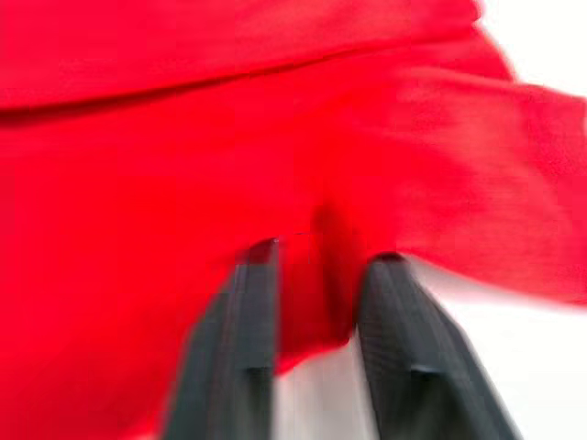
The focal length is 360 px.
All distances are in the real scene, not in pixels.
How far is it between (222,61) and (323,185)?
63 millimetres

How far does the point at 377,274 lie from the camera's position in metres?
0.07

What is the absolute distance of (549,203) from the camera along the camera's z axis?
0.12 meters

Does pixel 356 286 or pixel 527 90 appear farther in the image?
pixel 527 90

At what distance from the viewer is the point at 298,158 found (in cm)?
12.3

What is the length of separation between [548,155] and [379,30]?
79mm

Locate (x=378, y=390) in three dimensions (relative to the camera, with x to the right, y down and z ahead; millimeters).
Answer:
(17, 35, 72)

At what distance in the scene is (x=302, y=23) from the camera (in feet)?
0.47

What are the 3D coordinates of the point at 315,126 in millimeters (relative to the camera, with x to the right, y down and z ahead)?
(8, -32, 128)

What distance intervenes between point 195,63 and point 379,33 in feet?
0.24

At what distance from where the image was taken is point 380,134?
12.1 centimetres

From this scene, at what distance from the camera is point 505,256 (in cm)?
10.5

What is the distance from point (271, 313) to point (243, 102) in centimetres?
9.0

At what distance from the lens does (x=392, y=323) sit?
2.59 inches

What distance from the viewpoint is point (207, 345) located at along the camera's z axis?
0.06 metres

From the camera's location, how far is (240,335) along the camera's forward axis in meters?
0.06

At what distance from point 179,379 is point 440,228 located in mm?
80

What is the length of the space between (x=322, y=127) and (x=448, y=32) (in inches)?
2.81

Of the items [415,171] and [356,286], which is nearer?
[356,286]

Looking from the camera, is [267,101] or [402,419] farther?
[267,101]

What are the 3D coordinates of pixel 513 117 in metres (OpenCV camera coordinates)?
(0.081, -0.037, 0.131)
